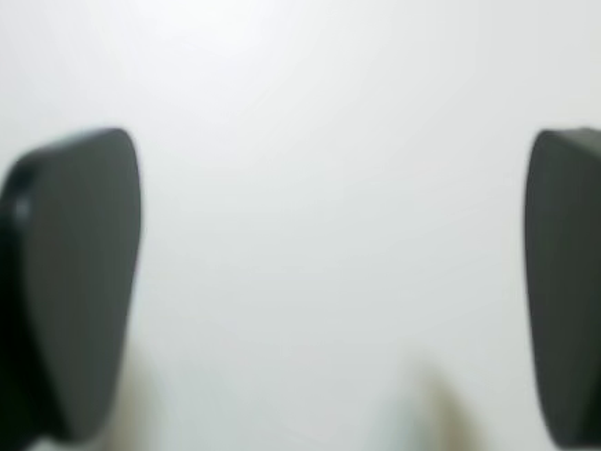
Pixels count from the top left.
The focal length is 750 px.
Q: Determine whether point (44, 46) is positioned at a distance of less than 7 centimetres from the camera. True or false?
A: false
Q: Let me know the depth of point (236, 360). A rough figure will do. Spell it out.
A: seventeen centimetres
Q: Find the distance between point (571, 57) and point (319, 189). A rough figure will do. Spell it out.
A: seven centimetres
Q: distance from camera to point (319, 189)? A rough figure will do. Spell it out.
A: eighteen centimetres
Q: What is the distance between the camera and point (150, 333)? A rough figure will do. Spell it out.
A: sixteen centimetres
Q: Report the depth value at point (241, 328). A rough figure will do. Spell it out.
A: seventeen centimetres
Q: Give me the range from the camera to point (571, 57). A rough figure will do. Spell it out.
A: nineteen centimetres
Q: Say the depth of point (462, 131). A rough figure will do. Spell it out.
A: eighteen centimetres
